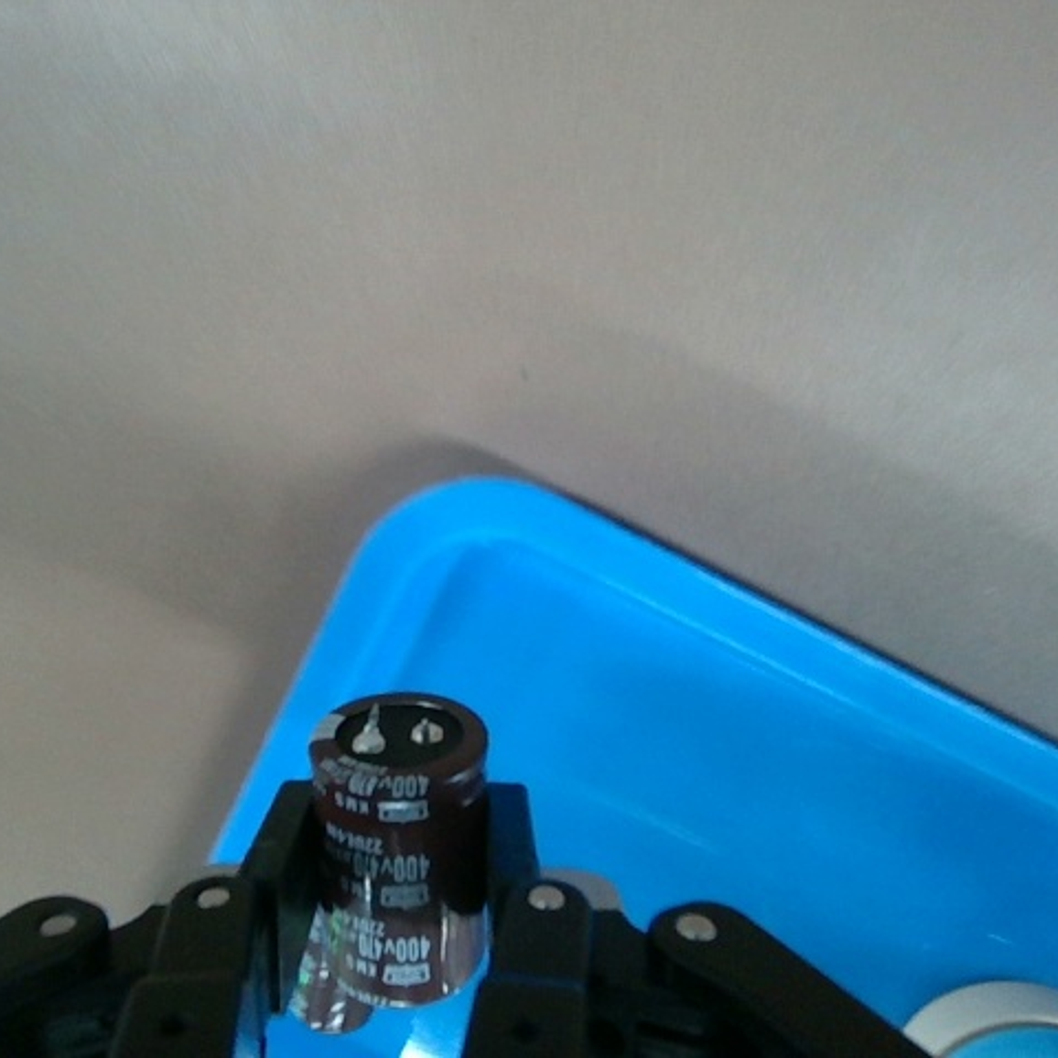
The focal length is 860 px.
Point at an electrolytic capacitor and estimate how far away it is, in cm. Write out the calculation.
Position in the image: (395, 849)
Edge pixels: (386, 1008), (410, 692)
Size in the image = sqrt((410 - 386)^2 + (1008 - 692)^2) = 317 px
Real size: about 5.2 cm
Distance from the camera = focal length * real size / size in the image = 860 * 5.2 / 317 = 14.1 cm
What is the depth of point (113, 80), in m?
0.212
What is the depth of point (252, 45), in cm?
20.6
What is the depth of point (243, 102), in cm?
21.0
